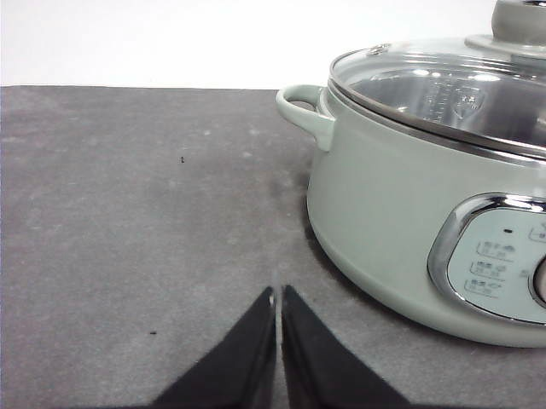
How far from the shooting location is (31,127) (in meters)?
0.51

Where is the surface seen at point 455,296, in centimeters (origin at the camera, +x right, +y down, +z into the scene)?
(9.3, 5.0, 21.1)

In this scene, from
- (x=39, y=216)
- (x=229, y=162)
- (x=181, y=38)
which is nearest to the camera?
(x=39, y=216)

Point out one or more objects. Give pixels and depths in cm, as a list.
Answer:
- steamer (427, 196): 20.3 cm

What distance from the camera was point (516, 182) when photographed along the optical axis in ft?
0.59

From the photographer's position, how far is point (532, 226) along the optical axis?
18.1cm

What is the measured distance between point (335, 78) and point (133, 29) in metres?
0.50

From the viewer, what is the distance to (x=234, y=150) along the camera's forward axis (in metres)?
0.49

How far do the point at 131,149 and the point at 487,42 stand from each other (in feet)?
1.27

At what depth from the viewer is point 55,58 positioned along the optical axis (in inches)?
25.09

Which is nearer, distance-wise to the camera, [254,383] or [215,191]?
[254,383]

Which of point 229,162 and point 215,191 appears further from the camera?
point 229,162

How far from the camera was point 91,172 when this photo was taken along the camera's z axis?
1.375 ft

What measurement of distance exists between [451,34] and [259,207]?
0.57 m

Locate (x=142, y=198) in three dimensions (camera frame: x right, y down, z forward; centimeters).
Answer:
(-13.9, -0.5, 38.2)

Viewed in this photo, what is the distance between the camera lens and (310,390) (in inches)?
2.65

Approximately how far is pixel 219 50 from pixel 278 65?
0.11 m

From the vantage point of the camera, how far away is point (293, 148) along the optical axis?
1.651ft
